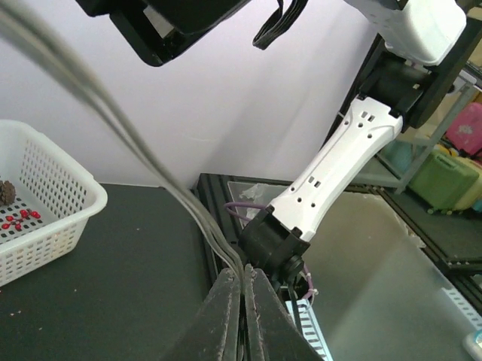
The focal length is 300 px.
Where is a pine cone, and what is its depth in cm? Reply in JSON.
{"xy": [7, 189], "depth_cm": 45.0}
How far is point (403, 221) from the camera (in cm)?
79.5
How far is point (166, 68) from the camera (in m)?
0.545
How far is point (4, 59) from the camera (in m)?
0.472
